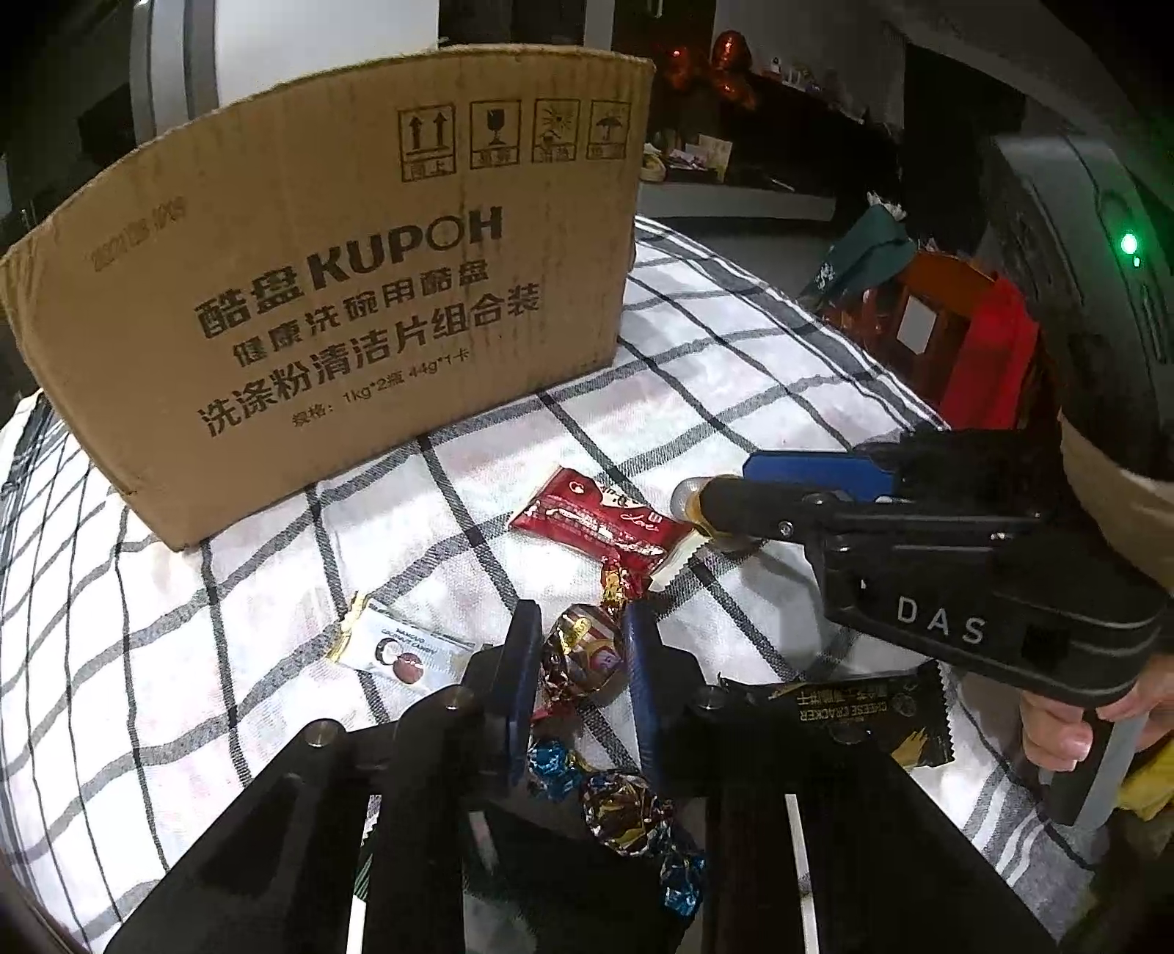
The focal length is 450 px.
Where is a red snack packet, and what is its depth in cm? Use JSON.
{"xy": [605, 525], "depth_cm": 14.4}
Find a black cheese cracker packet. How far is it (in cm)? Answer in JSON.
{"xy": [899, 710], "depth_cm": 11.2}
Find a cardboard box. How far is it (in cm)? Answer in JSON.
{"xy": [336, 266], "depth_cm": 10.7}
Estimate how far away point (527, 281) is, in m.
0.15
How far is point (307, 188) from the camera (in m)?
0.08
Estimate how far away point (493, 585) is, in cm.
14.7
